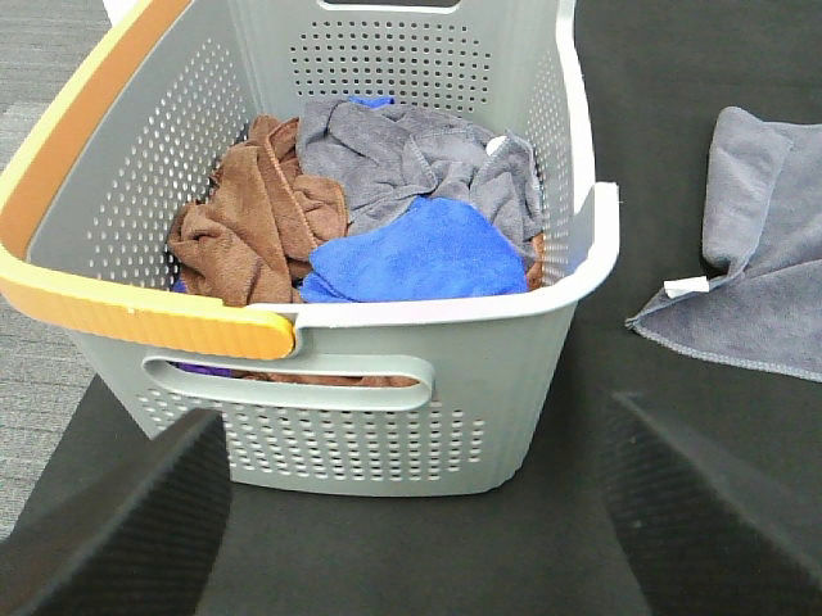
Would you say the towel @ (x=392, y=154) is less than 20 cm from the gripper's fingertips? no
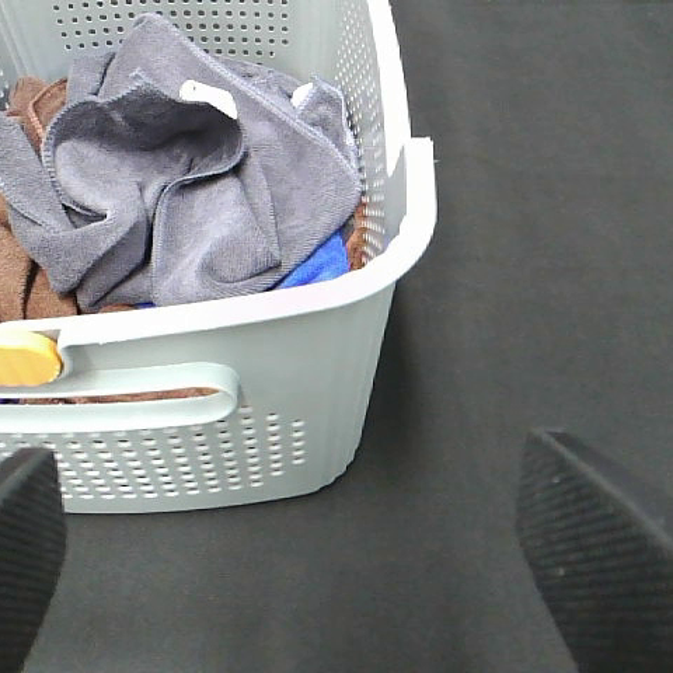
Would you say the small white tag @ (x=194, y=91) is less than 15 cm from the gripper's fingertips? no
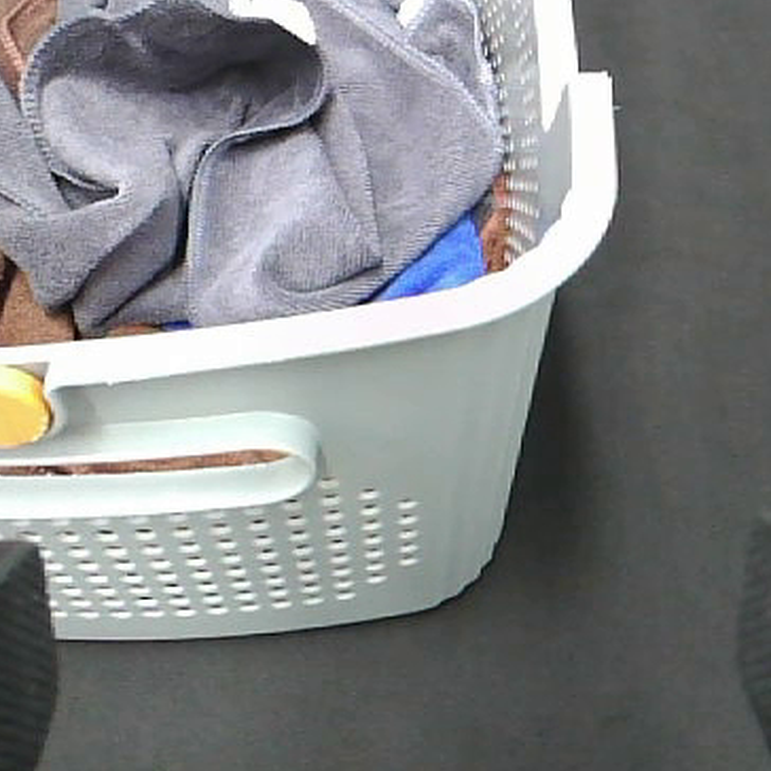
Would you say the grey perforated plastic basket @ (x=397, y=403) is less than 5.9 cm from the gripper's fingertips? no
